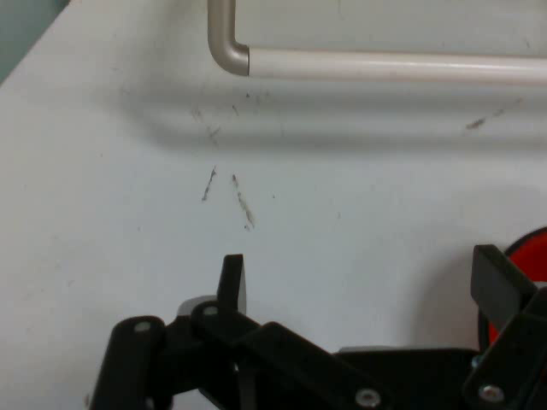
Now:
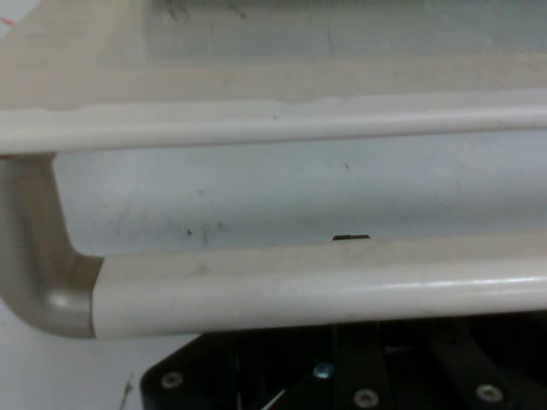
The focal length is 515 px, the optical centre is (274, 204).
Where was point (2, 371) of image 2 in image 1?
[142, 156]
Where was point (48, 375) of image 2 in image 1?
[170, 160]
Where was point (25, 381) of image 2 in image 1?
[156, 162]
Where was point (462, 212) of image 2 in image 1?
[421, 96]
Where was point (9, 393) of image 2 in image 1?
[147, 167]
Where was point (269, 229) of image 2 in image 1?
[302, 96]
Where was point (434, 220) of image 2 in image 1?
[403, 99]
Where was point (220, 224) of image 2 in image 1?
[271, 91]
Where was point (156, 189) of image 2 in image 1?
hidden
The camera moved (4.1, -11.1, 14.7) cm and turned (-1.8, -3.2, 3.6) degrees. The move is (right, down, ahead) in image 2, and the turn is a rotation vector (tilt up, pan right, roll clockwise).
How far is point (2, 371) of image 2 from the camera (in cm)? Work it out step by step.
In image 1: (142, 156)
Lens distortion: small
Corrected for the turn = (142, 156) rotated by (1.8, 3.2, -3.6) degrees = (169, 148)
Disparity in y = 148 - 371 = -223 px
Pixels from centre = 148 - 204 = -56 px
Depth = (focal length · move down - pixels from centre · move ahead) / disparity = (515 · (-11.1) - (-56) · 14.7) / (-223) = (-5716.5 - (-823.2)) / (-223) = -4893.3 / (-223) = 21.9 cm
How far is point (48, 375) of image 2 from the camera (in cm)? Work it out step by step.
In image 1: (170, 160)
Lens distortion: small
Corrected for the turn = (170, 160) rotated by (1.8, 3.2, -3.6) degrees = (196, 150)
Disparity in y = 150 - 375 = -225 px
Pixels from centre = 150 - 204 = -54 px
Depth = (focal length · move down - pixels from centre · move ahead) / disparity = (515 · (-11.1) - (-54) · 14.7) / (-225) = (-5716.5 - (-793.8)) / (-225) = -4922.7 / (-225) = 21.9 cm
